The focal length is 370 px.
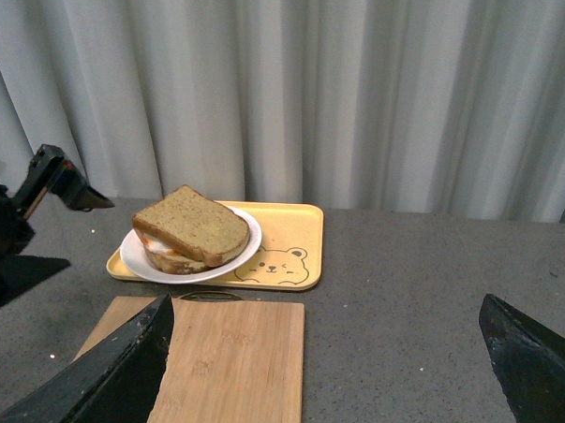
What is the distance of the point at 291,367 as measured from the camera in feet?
1.228

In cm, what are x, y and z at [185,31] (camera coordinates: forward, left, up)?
(56.6, 14.5, 27.1)

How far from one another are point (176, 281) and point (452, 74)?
51.4 centimetres

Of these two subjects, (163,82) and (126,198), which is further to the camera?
(126,198)

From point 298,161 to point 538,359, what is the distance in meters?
0.618

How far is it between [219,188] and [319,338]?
37.0cm

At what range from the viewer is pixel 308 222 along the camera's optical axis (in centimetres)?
66.3

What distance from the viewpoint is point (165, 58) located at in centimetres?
60.7

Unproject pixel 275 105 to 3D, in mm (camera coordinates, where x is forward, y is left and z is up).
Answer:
(624, 12, 177)

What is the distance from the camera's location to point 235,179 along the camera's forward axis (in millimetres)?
705

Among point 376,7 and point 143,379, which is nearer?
point 143,379

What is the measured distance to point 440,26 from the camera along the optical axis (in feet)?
1.820

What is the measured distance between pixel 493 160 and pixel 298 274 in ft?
1.316

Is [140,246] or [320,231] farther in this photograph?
[320,231]

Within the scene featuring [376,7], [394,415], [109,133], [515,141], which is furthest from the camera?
[109,133]

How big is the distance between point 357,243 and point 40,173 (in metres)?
0.439

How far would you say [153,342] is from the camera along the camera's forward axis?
0.282ft

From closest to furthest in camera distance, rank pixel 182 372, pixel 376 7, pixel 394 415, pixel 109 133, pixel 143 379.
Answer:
1. pixel 143 379
2. pixel 394 415
3. pixel 182 372
4. pixel 376 7
5. pixel 109 133

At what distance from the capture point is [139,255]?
539 millimetres

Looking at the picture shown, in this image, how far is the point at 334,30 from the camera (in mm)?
586

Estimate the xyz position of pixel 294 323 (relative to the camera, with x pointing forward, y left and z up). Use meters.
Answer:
(0.421, -0.014, -0.127)

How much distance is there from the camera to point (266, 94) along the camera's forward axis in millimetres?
621

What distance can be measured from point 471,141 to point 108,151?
655mm
